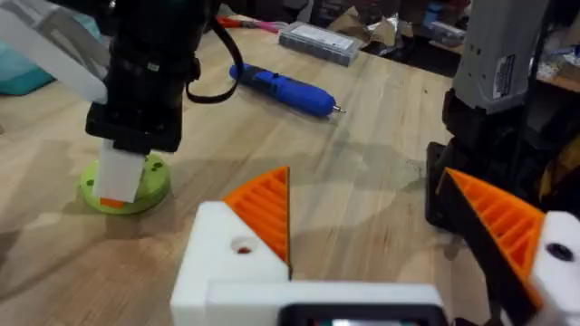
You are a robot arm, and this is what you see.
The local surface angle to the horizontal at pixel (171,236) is 0°.
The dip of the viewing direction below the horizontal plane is 37°.
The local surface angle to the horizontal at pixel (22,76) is 76°.
